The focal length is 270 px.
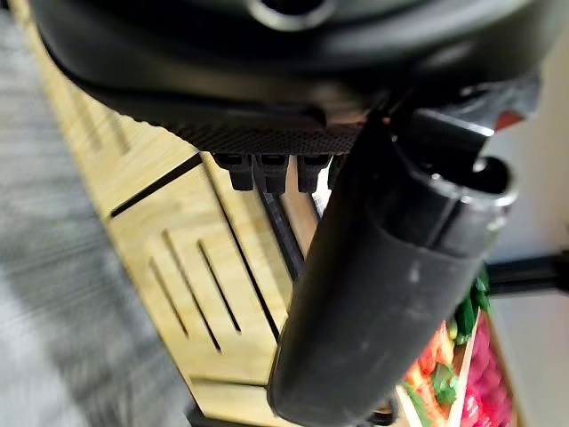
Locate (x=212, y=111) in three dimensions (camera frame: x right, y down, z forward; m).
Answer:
(-0.018, -0.023, 0.057)

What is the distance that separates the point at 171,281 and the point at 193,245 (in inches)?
5.97

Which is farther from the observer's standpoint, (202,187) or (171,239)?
(171,239)

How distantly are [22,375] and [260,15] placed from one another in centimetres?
79.7

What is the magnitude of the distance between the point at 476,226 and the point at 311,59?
41 mm

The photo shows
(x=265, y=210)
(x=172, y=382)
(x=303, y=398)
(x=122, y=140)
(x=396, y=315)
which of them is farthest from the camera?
(x=172, y=382)

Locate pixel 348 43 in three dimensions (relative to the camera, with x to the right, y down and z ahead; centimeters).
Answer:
(0.8, -2.8, 4.2)

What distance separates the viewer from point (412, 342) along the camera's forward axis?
2.53 inches

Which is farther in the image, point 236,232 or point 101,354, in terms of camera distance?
point 101,354

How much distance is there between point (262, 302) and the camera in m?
0.47

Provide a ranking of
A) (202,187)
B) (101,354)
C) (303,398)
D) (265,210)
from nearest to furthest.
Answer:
(303,398) < (265,210) < (202,187) < (101,354)

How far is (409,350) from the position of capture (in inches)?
2.60

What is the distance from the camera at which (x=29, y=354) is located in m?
0.54

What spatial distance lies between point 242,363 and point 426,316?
59.1cm

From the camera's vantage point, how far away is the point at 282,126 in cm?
6.3

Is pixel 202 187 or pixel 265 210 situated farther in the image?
pixel 202 187

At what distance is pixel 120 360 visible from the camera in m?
0.66

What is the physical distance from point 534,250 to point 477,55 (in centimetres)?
100.2

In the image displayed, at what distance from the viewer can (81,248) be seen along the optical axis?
64.1cm

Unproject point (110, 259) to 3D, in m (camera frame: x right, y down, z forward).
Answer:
(-0.467, 0.089, 0.682)

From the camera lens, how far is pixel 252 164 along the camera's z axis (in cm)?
14.7

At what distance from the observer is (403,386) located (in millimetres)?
361
